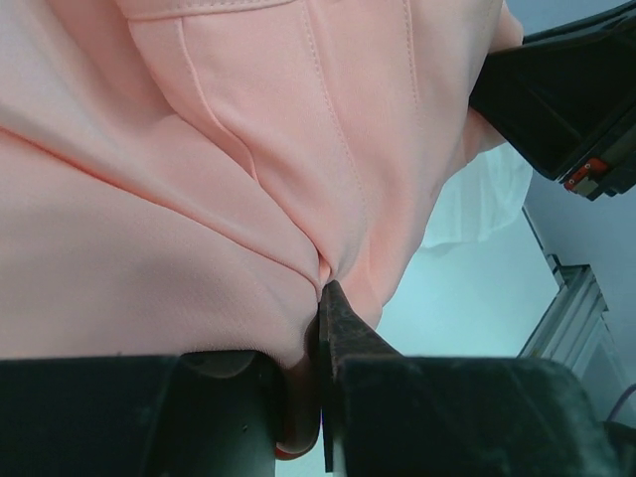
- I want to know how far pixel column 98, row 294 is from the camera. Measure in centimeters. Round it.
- Around 10 centimeters.
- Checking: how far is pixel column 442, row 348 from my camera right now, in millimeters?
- 445 millimeters or so.
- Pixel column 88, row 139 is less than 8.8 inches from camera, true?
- yes
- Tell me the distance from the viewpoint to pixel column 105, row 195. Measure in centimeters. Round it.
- It's about 10 centimeters away.
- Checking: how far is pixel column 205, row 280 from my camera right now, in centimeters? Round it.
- 9 centimeters from the camera.
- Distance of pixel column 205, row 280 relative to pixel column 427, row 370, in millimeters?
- The distance is about 71 millimeters.
